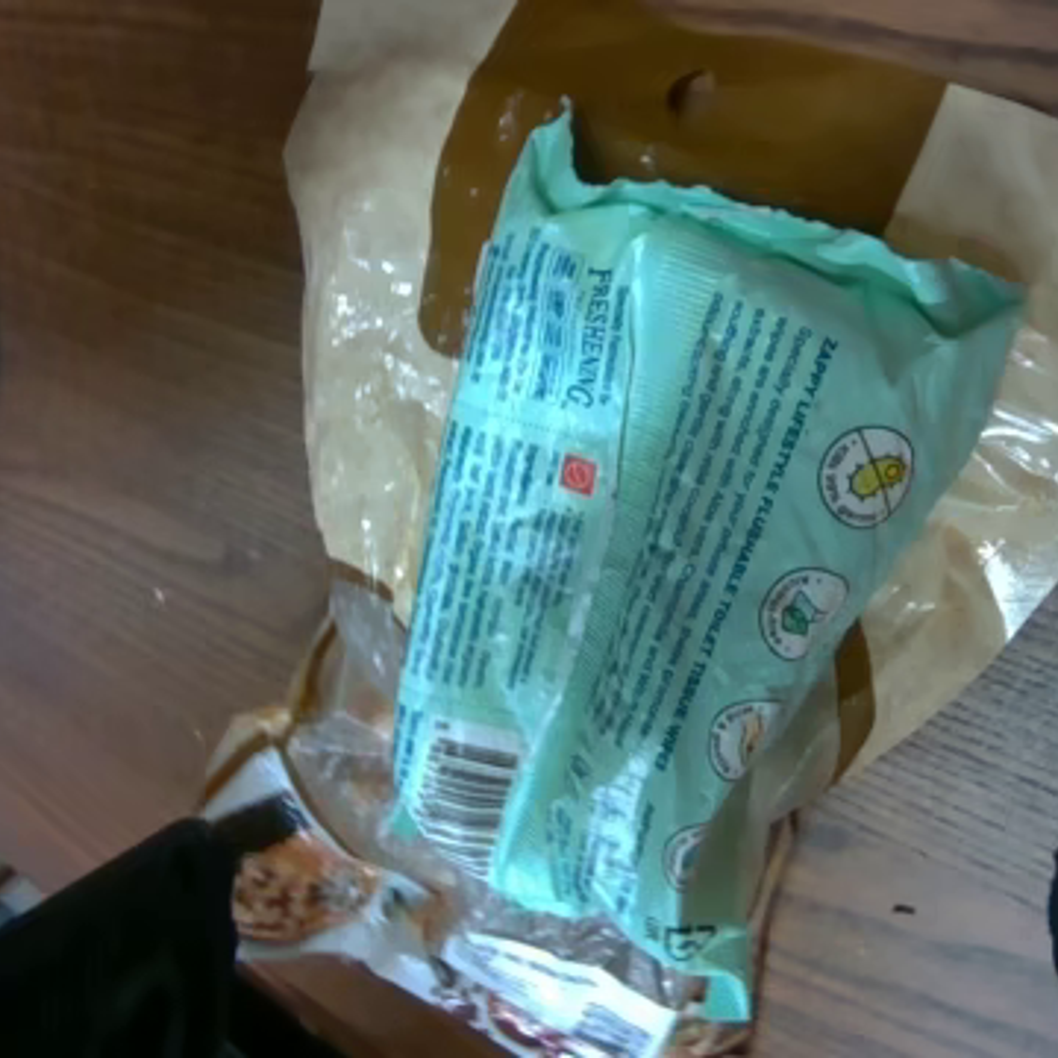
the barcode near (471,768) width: 0.5 in
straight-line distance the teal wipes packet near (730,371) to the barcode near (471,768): 3.0 in
